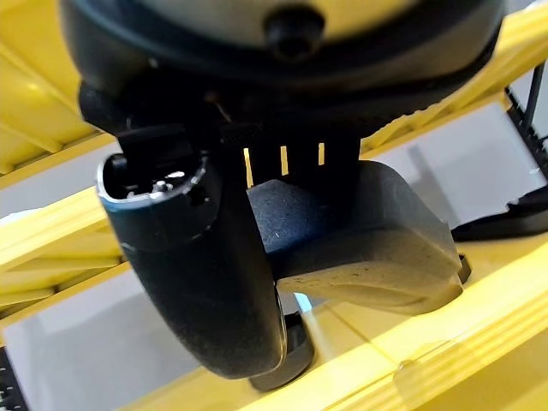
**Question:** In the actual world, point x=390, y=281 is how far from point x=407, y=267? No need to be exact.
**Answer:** 0.01 metres.

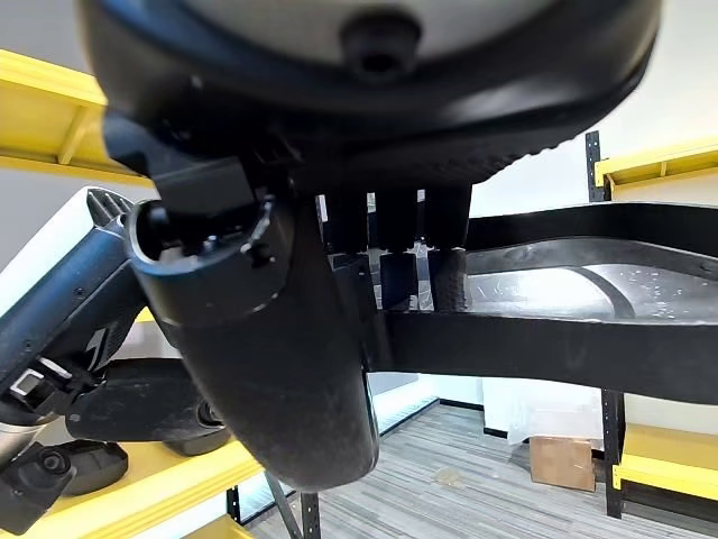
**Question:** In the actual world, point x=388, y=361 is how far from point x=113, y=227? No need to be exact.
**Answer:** 0.13 metres.

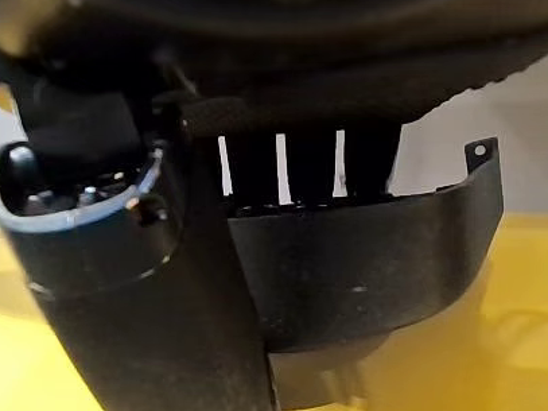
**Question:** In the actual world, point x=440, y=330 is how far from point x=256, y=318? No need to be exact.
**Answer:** 0.12 metres.

